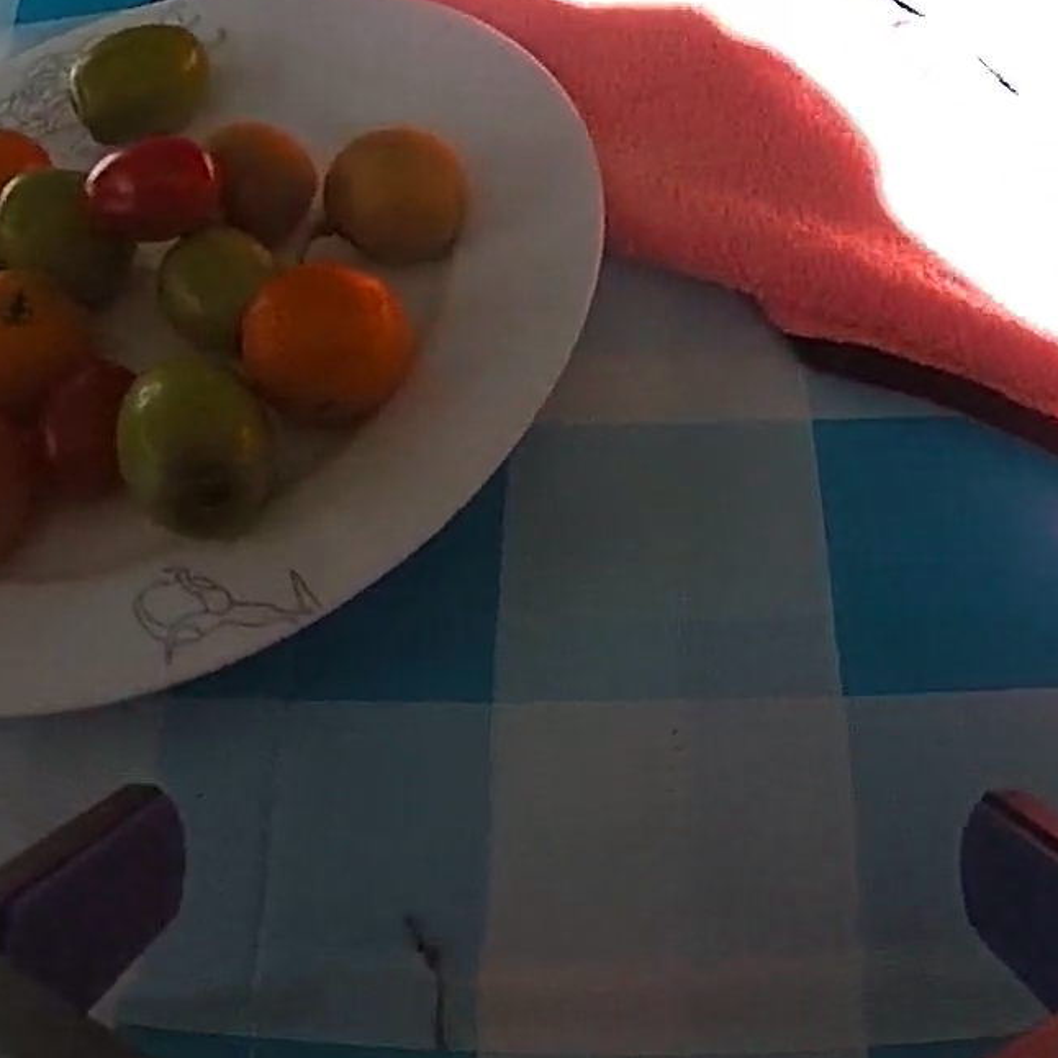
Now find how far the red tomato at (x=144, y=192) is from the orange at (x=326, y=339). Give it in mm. 55 mm
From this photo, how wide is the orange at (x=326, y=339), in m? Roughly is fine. 0.03 m
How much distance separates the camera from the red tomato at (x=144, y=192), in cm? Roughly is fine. 22 cm
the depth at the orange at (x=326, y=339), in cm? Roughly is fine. 20 cm
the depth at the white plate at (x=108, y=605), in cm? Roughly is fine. 20 cm
